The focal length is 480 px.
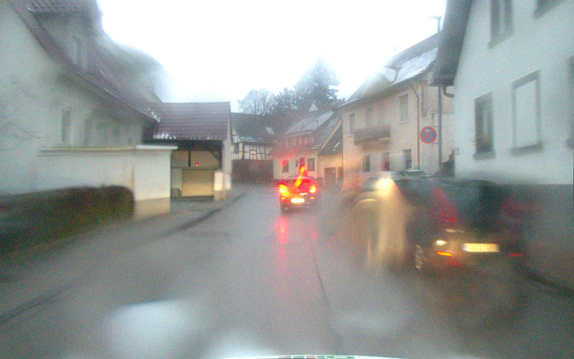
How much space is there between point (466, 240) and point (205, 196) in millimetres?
26417

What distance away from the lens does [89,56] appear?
19340mm

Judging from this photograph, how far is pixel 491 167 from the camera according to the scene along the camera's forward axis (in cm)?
1289

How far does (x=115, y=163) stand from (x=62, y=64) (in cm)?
368

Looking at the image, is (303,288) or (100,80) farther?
(100,80)

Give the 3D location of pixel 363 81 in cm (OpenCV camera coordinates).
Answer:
(542, -685, 3668)

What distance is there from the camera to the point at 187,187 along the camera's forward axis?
3235 centimetres

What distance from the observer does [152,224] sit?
14.9 m

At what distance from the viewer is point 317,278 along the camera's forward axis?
289 inches

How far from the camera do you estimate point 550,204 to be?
9976mm

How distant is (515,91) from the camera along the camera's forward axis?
11553 mm

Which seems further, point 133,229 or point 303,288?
point 133,229

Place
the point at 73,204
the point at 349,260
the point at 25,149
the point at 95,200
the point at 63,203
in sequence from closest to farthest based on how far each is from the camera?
1. the point at 349,260
2. the point at 63,203
3. the point at 73,204
4. the point at 95,200
5. the point at 25,149

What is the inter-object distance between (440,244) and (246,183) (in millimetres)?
54832

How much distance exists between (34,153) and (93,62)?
26.7ft

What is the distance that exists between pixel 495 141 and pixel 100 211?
34.0 feet

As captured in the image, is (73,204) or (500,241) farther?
(73,204)

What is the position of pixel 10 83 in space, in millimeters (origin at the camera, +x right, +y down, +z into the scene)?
(-9114, -2872, 15670)

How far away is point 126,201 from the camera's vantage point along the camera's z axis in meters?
14.5

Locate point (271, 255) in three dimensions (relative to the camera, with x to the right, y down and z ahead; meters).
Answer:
(-0.38, 1.42, 9.19)

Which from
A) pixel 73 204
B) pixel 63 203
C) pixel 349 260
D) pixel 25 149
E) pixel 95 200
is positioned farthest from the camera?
pixel 25 149

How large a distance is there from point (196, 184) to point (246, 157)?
97.9 feet

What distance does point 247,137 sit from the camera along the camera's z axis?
62.7 m
